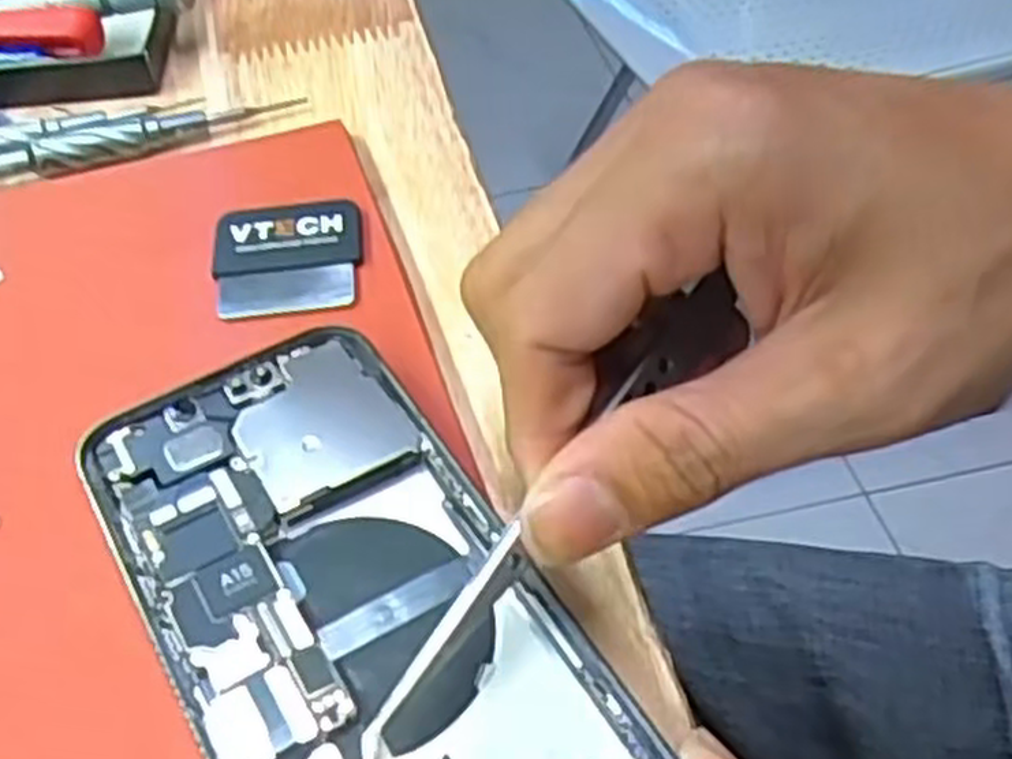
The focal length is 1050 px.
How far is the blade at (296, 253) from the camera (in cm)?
27.8
